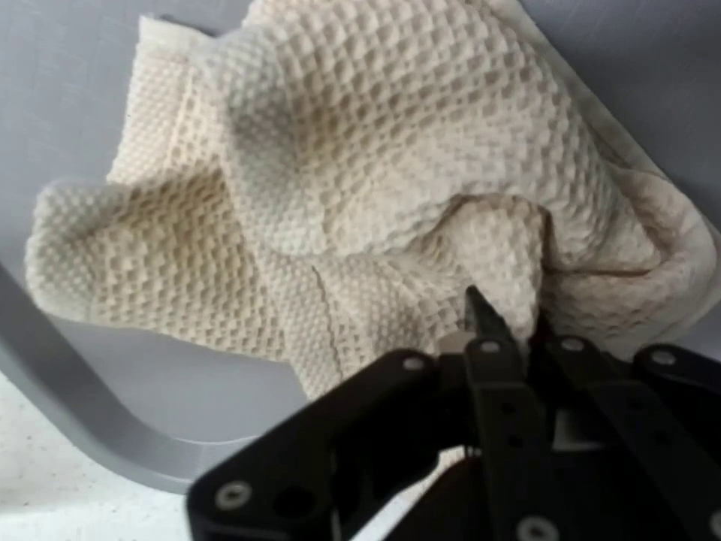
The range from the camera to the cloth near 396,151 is 14 centimeters.
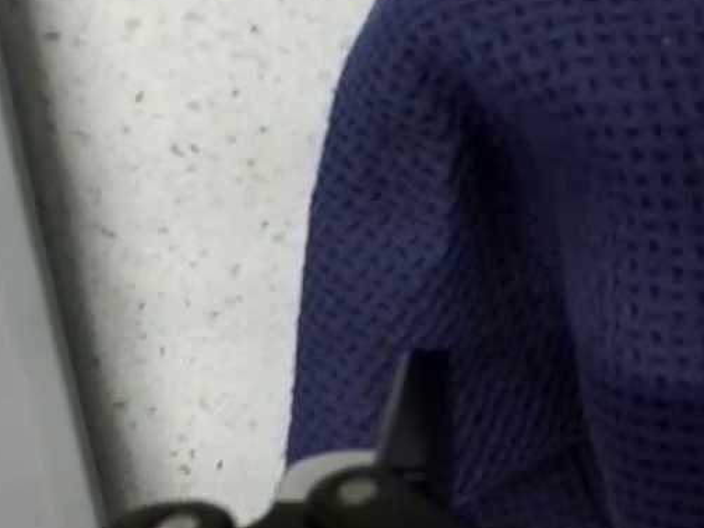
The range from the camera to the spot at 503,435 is 23 centimeters.
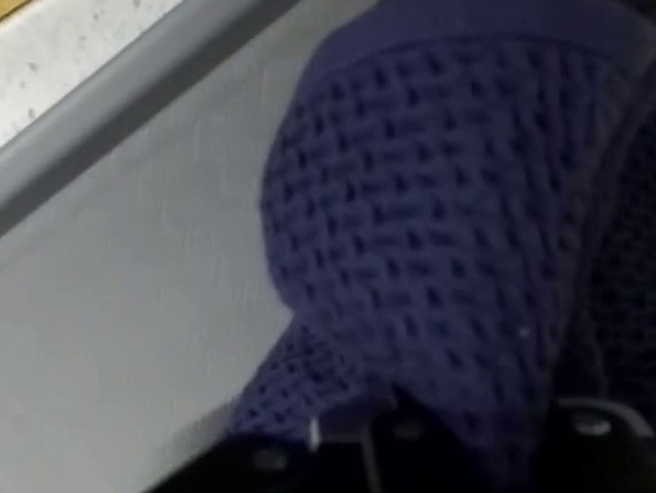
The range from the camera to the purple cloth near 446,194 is 14 centimeters.
